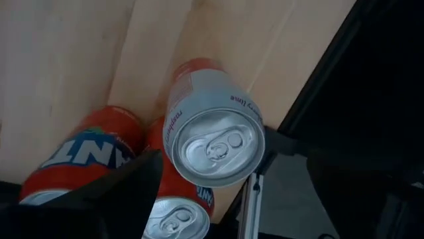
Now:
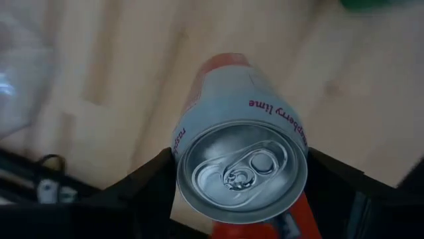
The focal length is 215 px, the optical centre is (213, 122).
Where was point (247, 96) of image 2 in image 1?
moved
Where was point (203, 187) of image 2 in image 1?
moved
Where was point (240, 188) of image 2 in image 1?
moved
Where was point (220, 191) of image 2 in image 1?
moved
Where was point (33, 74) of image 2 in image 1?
out of view
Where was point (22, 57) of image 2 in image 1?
out of view
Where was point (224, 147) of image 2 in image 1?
moved
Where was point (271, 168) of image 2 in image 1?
moved
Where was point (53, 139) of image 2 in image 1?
out of view
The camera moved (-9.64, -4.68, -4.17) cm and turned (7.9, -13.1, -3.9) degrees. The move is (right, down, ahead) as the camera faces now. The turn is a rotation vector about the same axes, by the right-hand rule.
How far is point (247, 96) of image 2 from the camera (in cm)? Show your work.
Same point in image 1: it moved, so can't triangulate
Estimated depth ≈ 8.5 cm
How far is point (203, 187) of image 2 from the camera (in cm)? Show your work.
Same point in image 1: it moved, so can't triangulate
Estimated depth ≈ 8.9 cm
